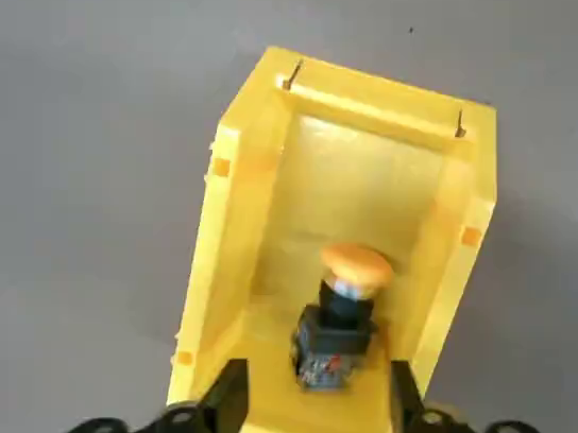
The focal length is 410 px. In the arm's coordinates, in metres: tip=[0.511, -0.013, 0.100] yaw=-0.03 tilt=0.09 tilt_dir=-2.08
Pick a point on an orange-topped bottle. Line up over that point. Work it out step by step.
Orange-topped bottle: at (342, 308)
Spot straight below the gripper: (334, 311)
Gap right in the picture ≈ 0.005 m
Gap up in the picture ≈ 0.002 m
Picture right, in the arm's axes = (cos(yaw), sin(yaw)) = (cos(-0.03), sin(-0.03)) = (1.000, -0.030)
Picture up, in the arm's axes = (-sin(yaw), cos(yaw)) = (0.030, 1.000)
Move = gap right × picture right + gap up × picture up = 0.005 × (1.000, -0.030) + 0.002 × (0.030, 1.000) = (0.005, 0.002) m
Target = tip + move = (0.511, -0.013) + (0.005, 0.002) = (0.516, -0.011) m
Length of the move = √(0.005² + 0.002²) = 0.005 m
Lined up before the move (within 0.02 m)? 0.005 < 0.02, so yes
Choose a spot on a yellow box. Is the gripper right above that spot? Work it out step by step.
Yellow box: at (251, 175)
Spot straight below the gripper: (334, 311)
Gap right in the picture ≈ -0.035 m
Gap up in the picture ≈ 0.074 m
Picture right, in the arm's axes = (cos(yaw), sin(yaw)) = (cos(-0.03), sin(-0.03)) = (1.000, -0.030)
Picture up, in the arm's axes = (-sin(yaw), cos(yaw)) = (0.030, 1.000)
Move = gap right × picture right + gap up × picture up = -0.035 × (1.000, -0.030) + 0.074 × (0.030, 1.000) = (-0.033, 0.075) m
Target = tip + move = (0.511, -0.013) + (-0.033, 0.075) = (0.478, 0.062) m
Length of the move = √((-0.033)² + 0.075²) = 0.082 m
Lined up (within 0.02 m)? 0.082 ≥ 0.02, so no
